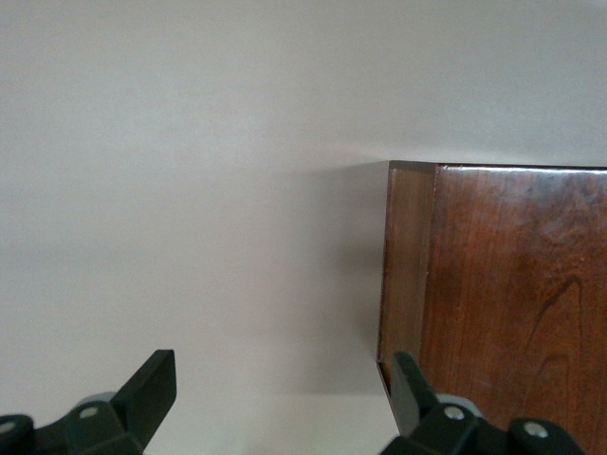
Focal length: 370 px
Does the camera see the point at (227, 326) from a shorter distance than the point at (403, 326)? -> No.
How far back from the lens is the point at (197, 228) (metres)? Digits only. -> 0.589
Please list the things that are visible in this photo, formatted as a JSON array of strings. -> ["brown wooden box-like object", "pale wall", "black gripper fingers"]
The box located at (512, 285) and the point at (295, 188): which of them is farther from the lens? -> point at (295, 188)
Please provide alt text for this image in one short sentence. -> A glossy brown wooden object stands out against a pale background, with two black gripper fingers at the bottom edge.
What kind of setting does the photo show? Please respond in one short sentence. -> The photo shows a plain setting with a smooth, pale wall in the background.
